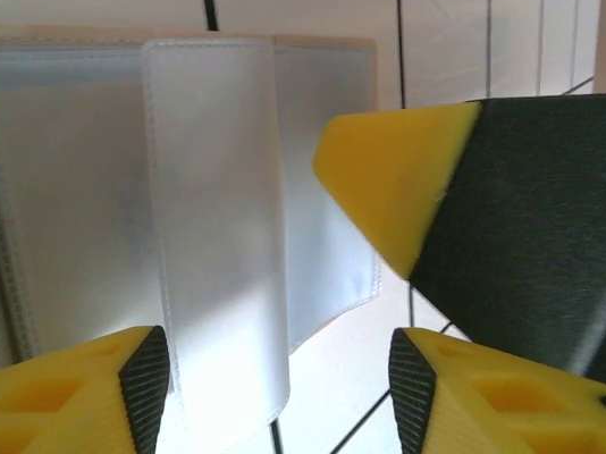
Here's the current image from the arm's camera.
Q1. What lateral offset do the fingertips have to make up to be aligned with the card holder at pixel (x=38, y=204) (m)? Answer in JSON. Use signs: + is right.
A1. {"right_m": -0.049}

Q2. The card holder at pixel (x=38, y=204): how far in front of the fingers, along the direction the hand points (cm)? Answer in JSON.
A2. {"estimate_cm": 1.0}

